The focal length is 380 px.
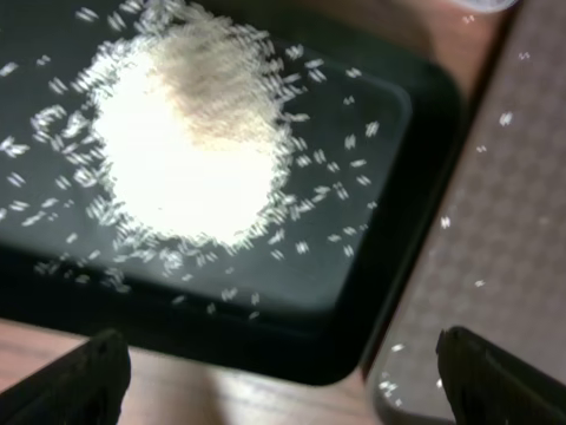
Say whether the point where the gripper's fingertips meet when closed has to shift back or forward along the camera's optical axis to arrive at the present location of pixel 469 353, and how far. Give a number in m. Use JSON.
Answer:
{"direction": "back", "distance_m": 0.019}

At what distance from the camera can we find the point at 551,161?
0.248 m

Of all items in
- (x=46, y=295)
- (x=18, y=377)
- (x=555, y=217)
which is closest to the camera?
(x=46, y=295)

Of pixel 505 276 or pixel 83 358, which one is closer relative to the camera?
pixel 83 358

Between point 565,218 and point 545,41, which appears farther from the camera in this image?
point 565,218

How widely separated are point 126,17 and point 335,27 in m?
0.106

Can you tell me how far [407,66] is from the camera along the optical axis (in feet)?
0.646

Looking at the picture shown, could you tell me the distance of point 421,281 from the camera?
0.839 ft

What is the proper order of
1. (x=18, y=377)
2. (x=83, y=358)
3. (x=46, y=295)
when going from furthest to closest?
(x=18, y=377) > (x=46, y=295) > (x=83, y=358)

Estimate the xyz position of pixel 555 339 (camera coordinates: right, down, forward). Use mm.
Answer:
(204, 95, 285)

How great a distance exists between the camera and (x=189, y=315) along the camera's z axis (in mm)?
237

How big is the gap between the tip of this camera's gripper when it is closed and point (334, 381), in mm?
144

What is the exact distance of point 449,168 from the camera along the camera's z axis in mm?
238

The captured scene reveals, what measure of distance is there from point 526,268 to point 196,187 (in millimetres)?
230

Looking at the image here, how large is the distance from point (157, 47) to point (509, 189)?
23.0 cm

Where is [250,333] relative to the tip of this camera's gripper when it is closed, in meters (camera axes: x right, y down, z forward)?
(-0.019, 0.043, 0.150)

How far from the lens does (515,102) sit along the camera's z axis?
0.234 meters

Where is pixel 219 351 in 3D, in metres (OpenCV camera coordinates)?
(-0.036, 0.080, 0.220)

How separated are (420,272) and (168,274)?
0.162 metres

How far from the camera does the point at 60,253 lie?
21.9cm

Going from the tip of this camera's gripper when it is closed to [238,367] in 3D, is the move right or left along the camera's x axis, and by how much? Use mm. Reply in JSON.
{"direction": "left", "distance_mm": 23}

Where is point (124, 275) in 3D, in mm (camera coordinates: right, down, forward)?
(-95, 38, 227)

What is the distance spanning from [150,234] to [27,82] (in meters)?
0.101

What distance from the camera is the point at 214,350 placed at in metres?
0.220

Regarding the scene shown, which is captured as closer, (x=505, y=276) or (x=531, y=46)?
(x=531, y=46)

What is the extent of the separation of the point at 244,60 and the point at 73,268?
0.154m

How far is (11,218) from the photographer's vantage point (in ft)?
0.691
